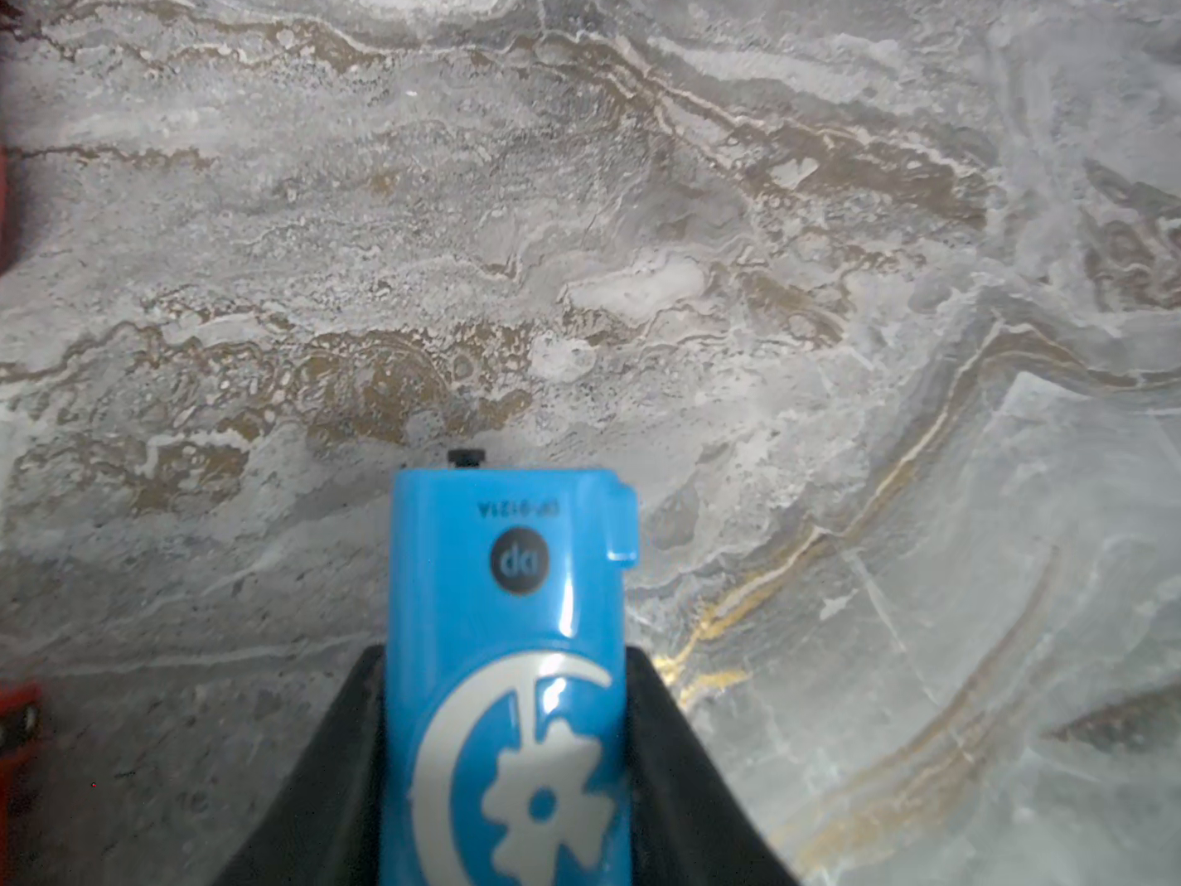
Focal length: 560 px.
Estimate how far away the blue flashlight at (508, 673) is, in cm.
7.3
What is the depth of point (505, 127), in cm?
15.6
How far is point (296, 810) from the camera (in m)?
0.065
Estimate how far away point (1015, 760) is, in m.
0.132
